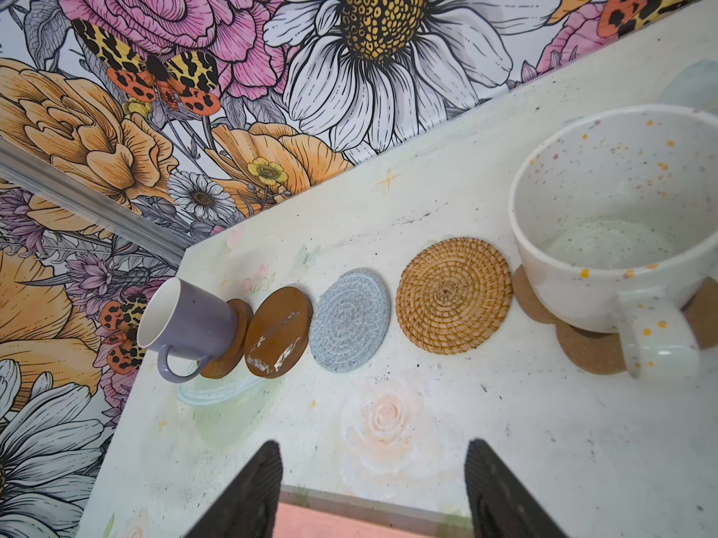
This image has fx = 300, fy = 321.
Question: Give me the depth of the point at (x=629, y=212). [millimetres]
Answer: 194 mm.

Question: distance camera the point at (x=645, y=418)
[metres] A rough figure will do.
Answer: 0.17 m.

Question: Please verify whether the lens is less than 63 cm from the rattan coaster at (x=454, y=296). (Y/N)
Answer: Y.

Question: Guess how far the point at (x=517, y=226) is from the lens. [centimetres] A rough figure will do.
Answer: 16 cm.

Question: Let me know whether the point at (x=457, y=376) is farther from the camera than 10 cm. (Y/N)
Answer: Y.

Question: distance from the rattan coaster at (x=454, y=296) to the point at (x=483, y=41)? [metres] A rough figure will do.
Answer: 0.26 m.

